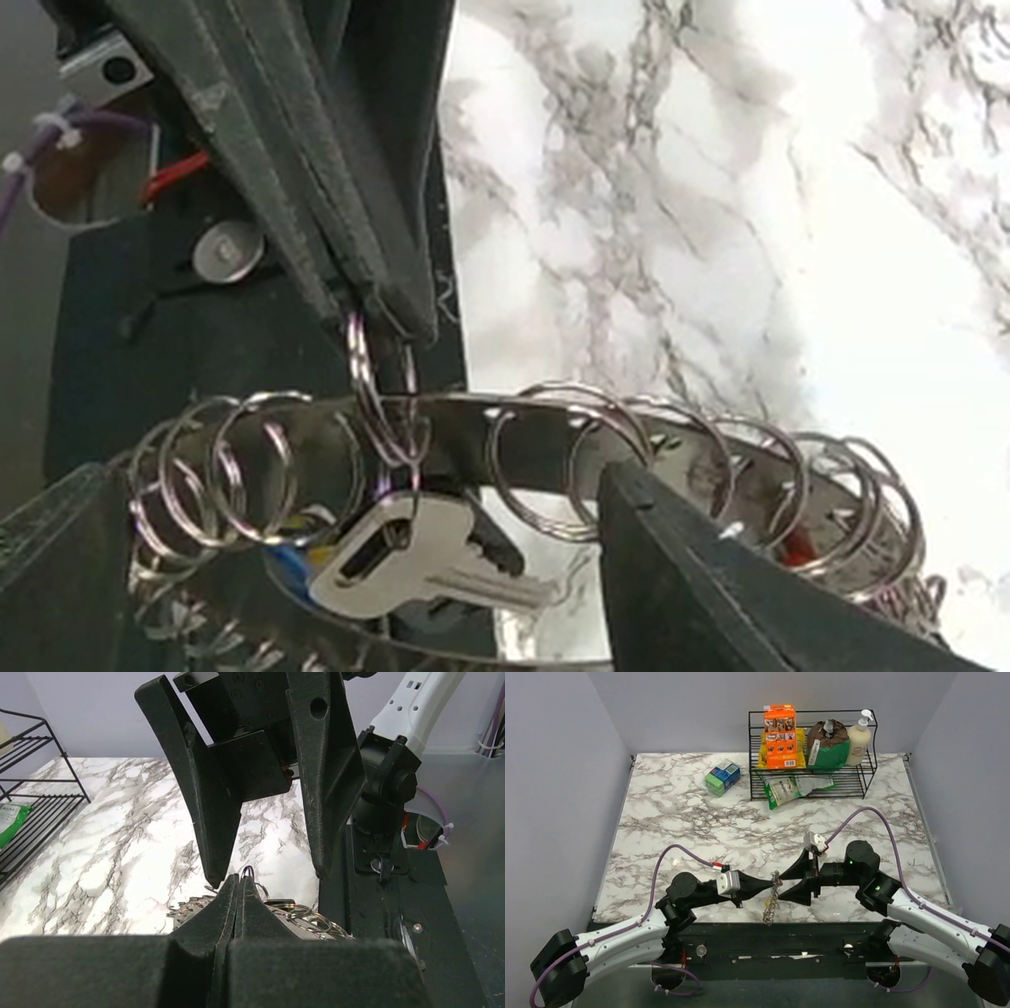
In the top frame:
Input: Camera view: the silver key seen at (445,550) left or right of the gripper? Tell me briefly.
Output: To grasp the silver key seen at (445,550), the jaws have to slide right.
